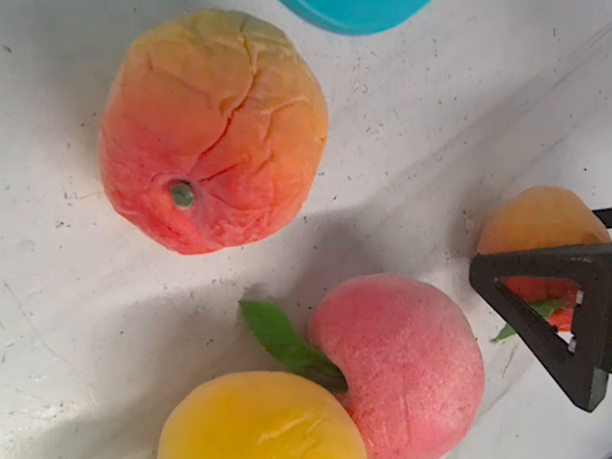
Query: How far away from the viewer does the spot at column 203, row 293 sit? Roughly is fine. Tell me briefly.
Result: Approximately 9 in.
Query: How far away from the viewer does the spot at column 457, row 330 sit? Roughly is fine. Tell me briefly.
Result: Approximately 9 in.
Query: How far away from the viewer does the spot at column 234, row 168 sit? Roughly is fine. Tell me briefly.
Result: Approximately 6 in.
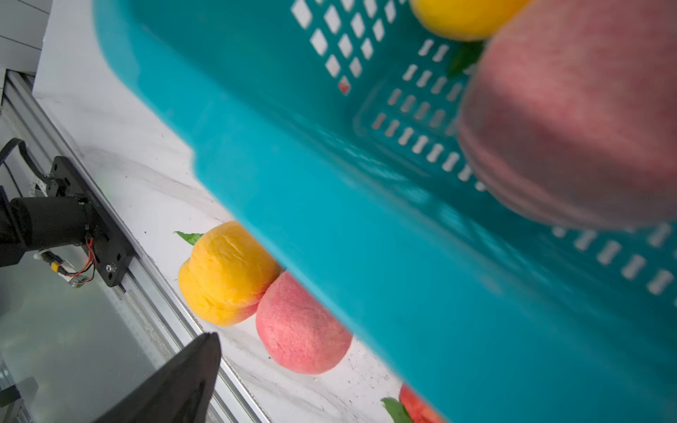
Query: How far away from the viewer does the spot at column 94, row 126 sit? Roughly is fine. Tell me briefly.
Result: Approximately 13 in.
Query: How far away from the viewer does the spot at column 50, row 77 sit? Roughly is fine. Tell me briefly.
Result: Approximately 14 in.
Query: How far away from the viewer does the spot at column 355, row 381 sit? Roughly is fine. Tell me briefly.
Result: Approximately 8 in.
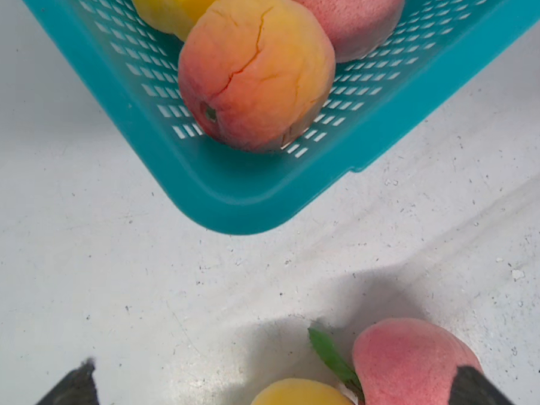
Query: How far away from the viewer does the spot at column 11, row 155 sit? Roughly is fine. Tell me briefly.
Result: Approximately 9 in.
Query: How far away from the viewer does the spot at column 79, row 163 sit? Roughly is fine. Tell me briefly.
Result: Approximately 10 in.
Query: How far away from the viewer does the spot at column 428, row 334 sit? Roughly is fine. Tell me briefly.
Result: Approximately 9 in.
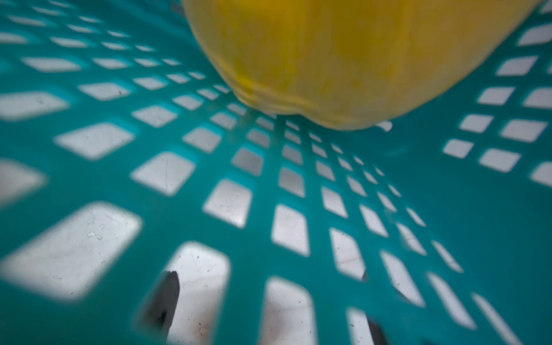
Query: How far away from the viewer does the spot at column 93, row 259 sit? Roughly is fine. Tell me briefly.
Result: Approximately 5 in.
Query: How far away from the viewer does the spot at column 200, row 270 sit? Roughly is fine. Tell me briefly.
Result: Approximately 5 in.
Query: How far away from the viewer does the spot at column 105, row 260 sit? Roughly is fine. Tell me briefly.
Result: Approximately 5 in.
